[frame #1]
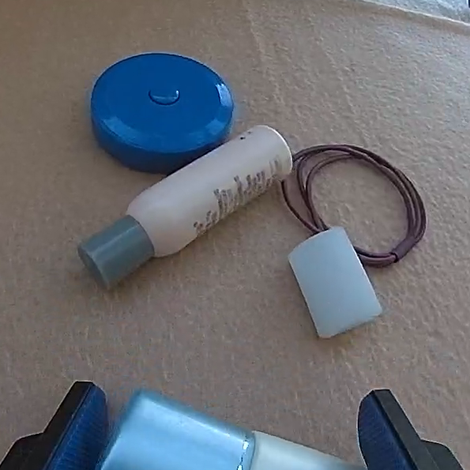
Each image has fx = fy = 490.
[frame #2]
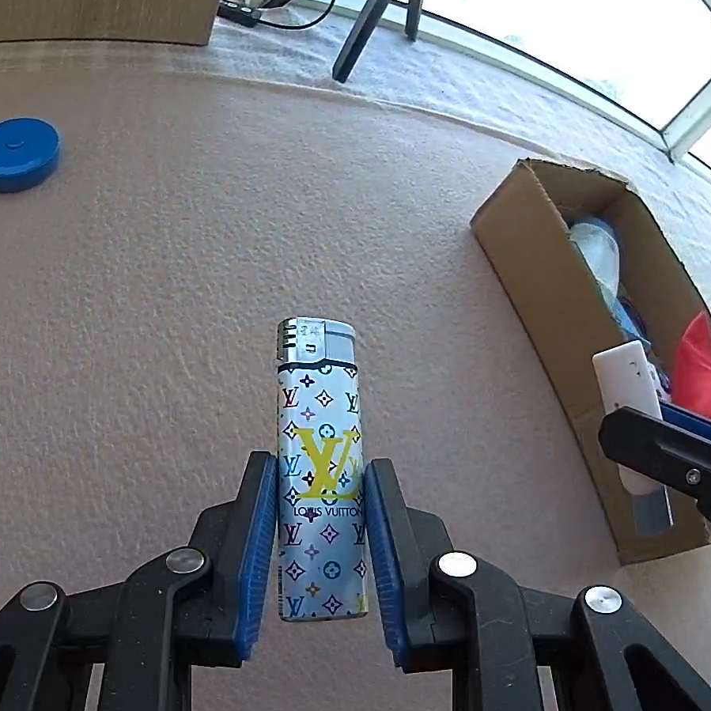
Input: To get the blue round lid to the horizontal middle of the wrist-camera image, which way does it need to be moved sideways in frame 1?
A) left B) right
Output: B
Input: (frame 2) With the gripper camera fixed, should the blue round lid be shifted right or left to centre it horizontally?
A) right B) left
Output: A
